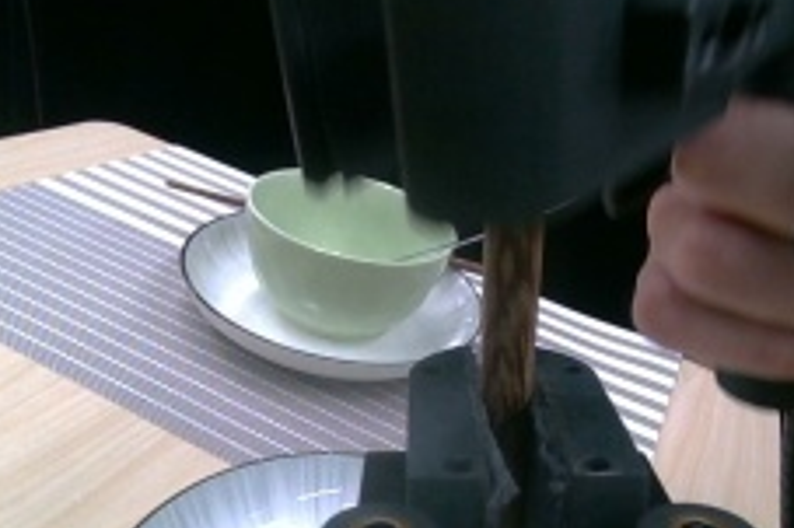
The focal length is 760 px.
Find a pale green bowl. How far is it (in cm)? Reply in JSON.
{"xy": [348, 215], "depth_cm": 48.0}
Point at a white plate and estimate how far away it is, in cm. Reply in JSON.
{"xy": [376, 358], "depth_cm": 43.0}
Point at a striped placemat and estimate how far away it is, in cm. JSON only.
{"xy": [43, 260], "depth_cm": 44.3}
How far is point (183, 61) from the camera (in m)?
1.363
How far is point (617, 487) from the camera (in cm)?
7.7
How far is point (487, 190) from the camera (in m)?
0.063
